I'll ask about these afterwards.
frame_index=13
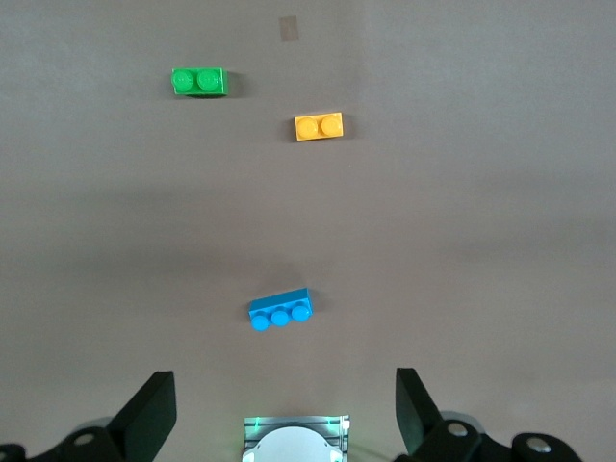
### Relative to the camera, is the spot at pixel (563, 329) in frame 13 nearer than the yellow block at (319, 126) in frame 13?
no

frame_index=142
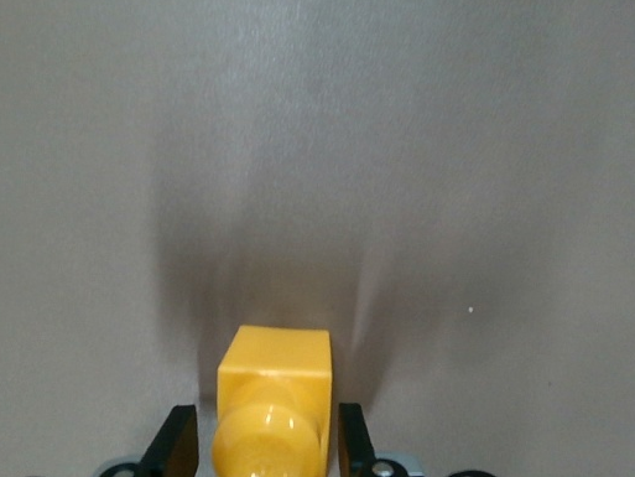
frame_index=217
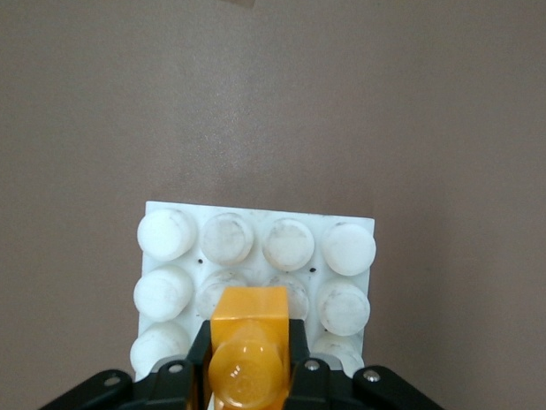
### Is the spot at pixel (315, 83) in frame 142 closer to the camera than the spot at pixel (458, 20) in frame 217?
yes

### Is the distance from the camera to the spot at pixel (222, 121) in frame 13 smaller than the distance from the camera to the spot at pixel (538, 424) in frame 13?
yes

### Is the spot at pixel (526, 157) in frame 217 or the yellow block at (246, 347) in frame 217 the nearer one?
yellow block at (246, 347) in frame 217

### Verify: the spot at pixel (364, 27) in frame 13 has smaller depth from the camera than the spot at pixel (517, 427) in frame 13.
yes

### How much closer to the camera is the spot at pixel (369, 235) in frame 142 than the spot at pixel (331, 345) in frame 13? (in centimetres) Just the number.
49.3

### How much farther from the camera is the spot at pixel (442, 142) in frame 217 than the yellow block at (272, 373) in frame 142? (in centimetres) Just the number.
6.8

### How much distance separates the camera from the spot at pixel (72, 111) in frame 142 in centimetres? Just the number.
15.2

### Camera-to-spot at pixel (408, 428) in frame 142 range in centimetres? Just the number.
16.4

